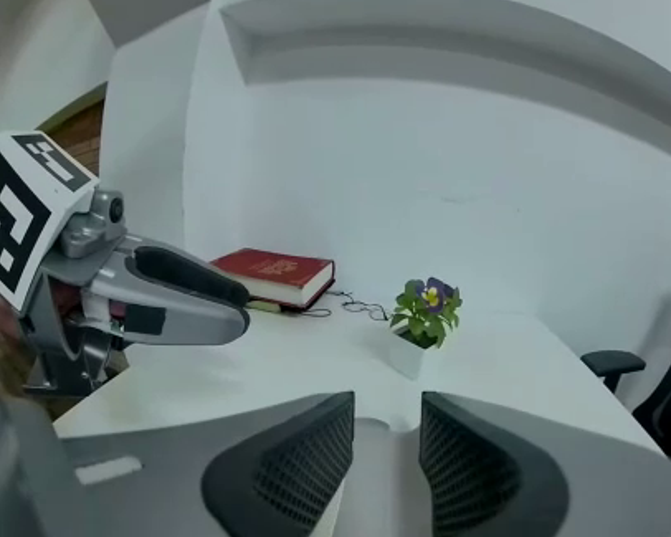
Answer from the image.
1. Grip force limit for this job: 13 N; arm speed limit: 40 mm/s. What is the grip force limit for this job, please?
13 N
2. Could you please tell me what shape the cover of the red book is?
Rectangular
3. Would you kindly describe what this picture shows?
A wide-angle view past gripper fingers shows a white table with a thick red book, a thin dark cord and a small potted flower, with a second gripper device on the left and part of a black chair on the right.
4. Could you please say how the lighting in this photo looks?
Fairly soft and even, slightly dim
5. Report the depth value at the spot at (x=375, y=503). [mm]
174
